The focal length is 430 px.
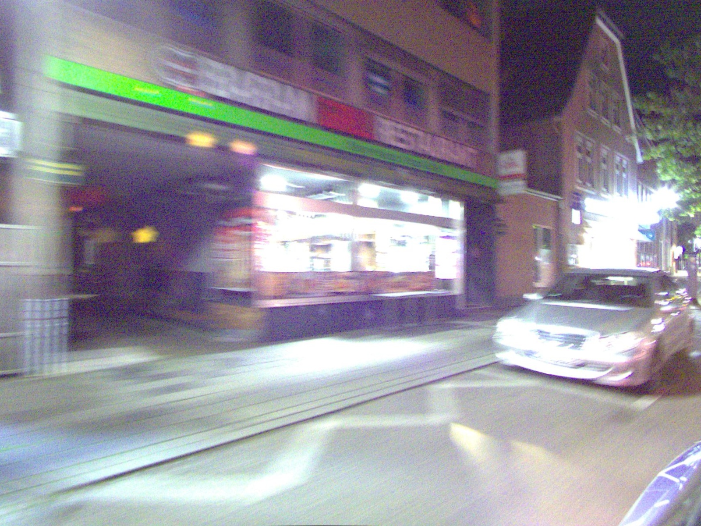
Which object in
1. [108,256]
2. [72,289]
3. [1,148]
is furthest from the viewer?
[72,289]

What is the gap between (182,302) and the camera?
10.4m

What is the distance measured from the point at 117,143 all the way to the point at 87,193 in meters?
7.73

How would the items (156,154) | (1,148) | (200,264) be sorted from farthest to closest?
1. (200,264)
2. (156,154)
3. (1,148)

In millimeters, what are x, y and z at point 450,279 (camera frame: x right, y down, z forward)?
(2790, 442, 12382)

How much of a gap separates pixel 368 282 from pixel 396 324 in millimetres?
1198

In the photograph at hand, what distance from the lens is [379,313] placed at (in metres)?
9.96

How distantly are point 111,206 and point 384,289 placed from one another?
929 cm

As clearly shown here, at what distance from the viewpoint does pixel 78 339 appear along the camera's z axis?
7770mm

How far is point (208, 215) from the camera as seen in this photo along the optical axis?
9403mm

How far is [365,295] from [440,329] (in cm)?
174

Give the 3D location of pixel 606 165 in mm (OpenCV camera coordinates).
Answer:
(11458, -4202, 20284)

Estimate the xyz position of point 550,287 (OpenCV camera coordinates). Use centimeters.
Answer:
(312, 37, 700)

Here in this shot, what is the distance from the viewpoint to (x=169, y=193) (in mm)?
10676

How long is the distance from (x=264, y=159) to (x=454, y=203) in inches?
248

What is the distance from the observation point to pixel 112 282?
15.2m

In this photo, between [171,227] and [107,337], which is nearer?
[107,337]

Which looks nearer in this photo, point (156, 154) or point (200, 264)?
point (156, 154)

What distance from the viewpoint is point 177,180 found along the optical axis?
966 cm

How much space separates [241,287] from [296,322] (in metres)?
1.30

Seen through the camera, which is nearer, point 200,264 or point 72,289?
point 200,264

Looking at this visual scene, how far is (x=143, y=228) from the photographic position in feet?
41.0

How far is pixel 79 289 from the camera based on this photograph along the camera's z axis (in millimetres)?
19611
